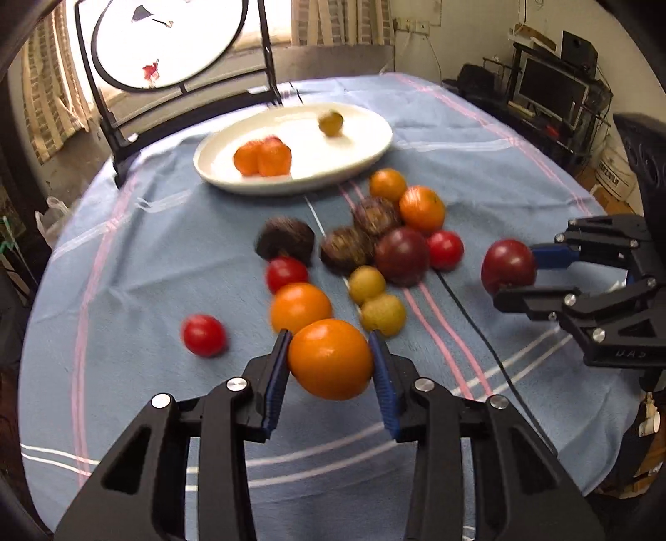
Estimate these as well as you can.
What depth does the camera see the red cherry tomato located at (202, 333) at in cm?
14.7

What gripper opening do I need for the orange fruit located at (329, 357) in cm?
3.4

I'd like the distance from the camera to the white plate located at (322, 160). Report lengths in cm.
28.7

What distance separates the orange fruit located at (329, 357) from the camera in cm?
9.4

